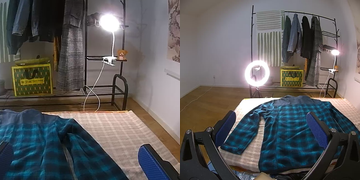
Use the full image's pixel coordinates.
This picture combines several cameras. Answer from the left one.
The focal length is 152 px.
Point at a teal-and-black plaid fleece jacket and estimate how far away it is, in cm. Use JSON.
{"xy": [34, 164], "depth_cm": 47.0}
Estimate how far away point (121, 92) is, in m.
1.41
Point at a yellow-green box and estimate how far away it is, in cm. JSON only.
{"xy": [32, 80], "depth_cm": 123.1}
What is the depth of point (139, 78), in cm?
173.1
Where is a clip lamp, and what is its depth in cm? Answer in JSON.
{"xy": [109, 23], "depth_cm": 95.8}
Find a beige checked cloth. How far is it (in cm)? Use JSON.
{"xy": [122, 132], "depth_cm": 67.9}
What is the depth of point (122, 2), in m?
1.17
